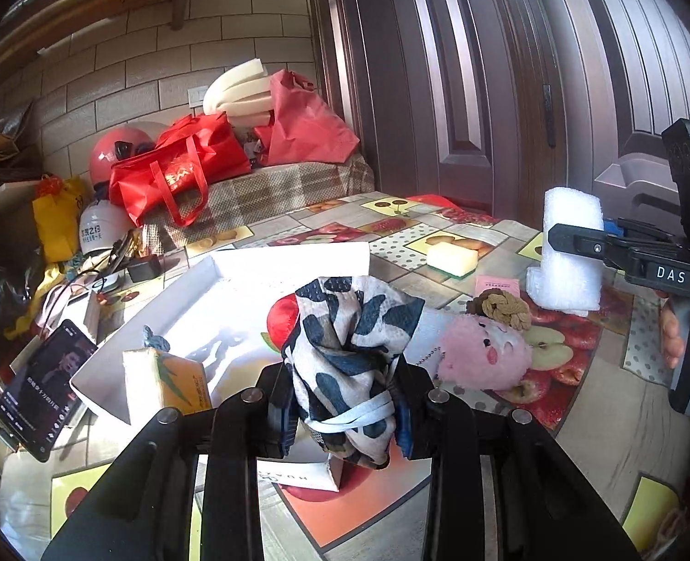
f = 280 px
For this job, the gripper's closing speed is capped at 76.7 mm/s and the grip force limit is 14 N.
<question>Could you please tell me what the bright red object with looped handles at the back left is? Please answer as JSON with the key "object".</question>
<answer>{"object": "bag"}</answer>
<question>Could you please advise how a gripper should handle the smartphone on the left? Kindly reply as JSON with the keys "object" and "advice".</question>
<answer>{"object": "smartphone", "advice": "Hold it gently by its edges, avoid pressing on the screen, and keep clear of nearby cables."}</answer>
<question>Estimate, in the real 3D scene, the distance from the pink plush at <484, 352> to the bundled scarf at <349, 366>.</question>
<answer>about 13.2 cm</answer>
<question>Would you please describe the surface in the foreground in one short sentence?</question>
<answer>It is a tabletop with a patterned covering that shows fruit pictures and wood-look panels.</answer>
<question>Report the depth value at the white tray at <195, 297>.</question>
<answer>about 35.8 cm</answer>
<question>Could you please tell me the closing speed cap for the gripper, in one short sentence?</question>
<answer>The gripper's closing speed is capped at 76.7 mm/s.</answer>
